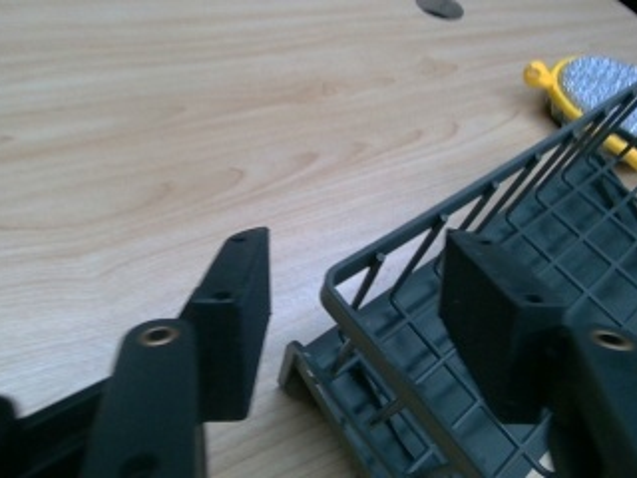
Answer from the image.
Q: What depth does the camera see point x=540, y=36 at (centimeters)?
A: 42.1 centimeters.
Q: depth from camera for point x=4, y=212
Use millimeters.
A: 215 millimeters.
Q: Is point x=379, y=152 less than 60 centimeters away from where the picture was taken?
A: Yes.
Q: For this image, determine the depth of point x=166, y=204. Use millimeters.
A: 236 millimeters.
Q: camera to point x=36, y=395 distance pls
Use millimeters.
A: 174 millimeters.
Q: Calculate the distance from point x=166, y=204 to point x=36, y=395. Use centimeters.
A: 10.9 centimeters.
